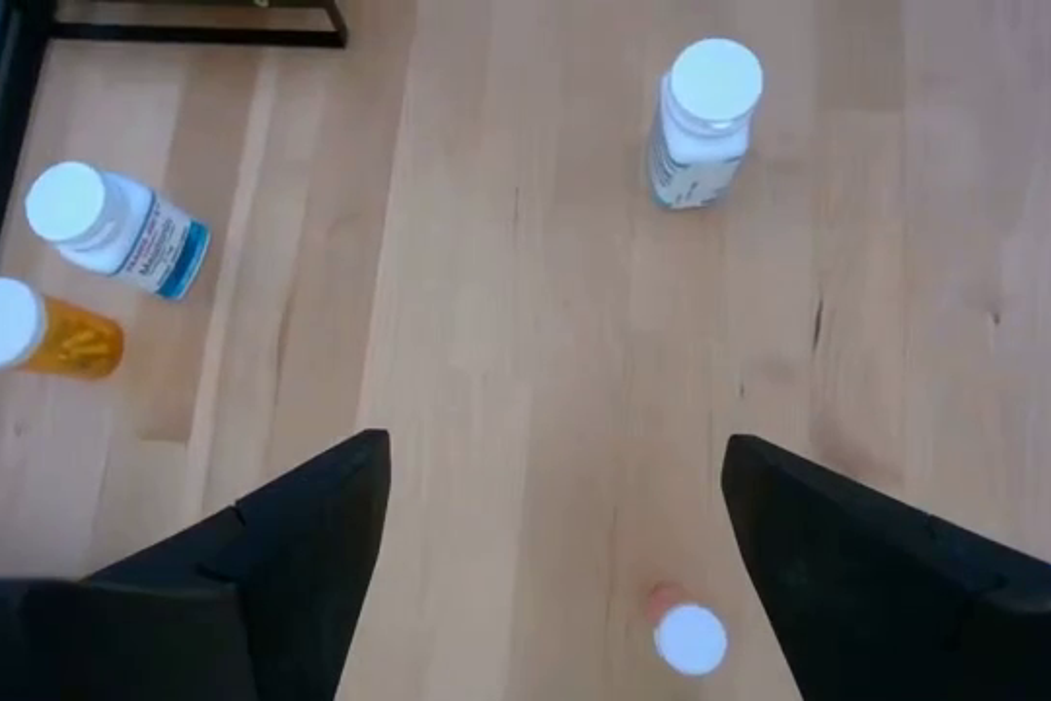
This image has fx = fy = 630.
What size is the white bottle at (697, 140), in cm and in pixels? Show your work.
Actual span: about 8.4 cm
Edge pixels: (681, 206), (723, 40)
Span in pixels = sqrt((723 - 681)^2 + (206 - 40)^2) = 171 px
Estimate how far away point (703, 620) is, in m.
0.250
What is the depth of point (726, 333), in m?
0.332
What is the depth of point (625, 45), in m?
0.365
